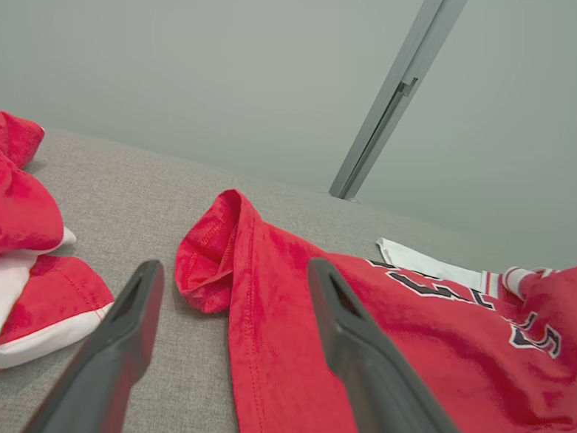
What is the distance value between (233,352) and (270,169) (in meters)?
0.56

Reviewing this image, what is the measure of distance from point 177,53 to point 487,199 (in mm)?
725

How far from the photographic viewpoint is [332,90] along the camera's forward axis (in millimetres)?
669

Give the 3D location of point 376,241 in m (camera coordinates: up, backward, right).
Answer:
(-0.027, -0.395, 0.091)

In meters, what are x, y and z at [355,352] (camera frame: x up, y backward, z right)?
(-0.028, -0.075, 0.013)

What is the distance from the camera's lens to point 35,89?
57.9 cm

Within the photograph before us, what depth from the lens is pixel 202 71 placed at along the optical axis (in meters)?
0.61

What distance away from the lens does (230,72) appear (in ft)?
2.04

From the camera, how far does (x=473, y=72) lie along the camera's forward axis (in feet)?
2.30

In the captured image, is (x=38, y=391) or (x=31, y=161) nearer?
(x=38, y=391)

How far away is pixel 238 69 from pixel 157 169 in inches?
12.54

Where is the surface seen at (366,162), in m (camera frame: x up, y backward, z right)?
(0.111, -0.781, 0.160)

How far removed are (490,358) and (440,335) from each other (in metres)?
0.03

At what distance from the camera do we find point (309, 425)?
19.4 cm

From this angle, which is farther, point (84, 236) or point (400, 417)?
point (84, 236)

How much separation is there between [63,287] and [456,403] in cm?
25.0

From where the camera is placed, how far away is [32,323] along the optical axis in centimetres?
16.2

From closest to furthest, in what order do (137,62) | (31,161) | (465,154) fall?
(31,161), (137,62), (465,154)

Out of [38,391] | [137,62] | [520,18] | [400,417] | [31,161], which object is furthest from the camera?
[520,18]

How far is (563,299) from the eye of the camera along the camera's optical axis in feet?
0.95

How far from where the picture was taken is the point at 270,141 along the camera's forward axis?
2.314ft

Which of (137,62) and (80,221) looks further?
(137,62)

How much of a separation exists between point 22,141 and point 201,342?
0.22 metres
